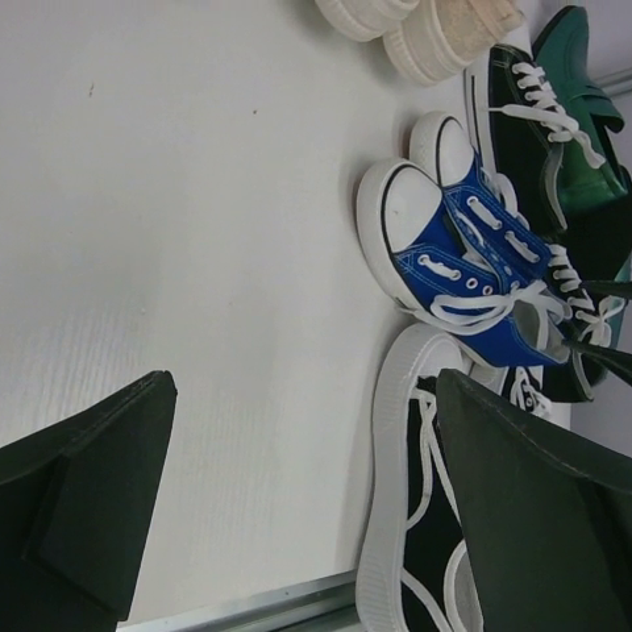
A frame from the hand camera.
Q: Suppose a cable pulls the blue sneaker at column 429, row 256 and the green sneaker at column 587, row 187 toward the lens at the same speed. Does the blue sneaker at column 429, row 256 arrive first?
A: yes
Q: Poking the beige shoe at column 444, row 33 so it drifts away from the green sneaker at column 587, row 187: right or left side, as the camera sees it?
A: right
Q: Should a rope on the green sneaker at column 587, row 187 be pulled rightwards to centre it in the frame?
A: no
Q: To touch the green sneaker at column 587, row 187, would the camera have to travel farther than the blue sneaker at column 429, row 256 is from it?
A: yes
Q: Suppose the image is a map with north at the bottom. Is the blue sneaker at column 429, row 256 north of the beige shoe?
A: yes
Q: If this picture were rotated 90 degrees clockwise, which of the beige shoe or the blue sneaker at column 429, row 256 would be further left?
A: the blue sneaker
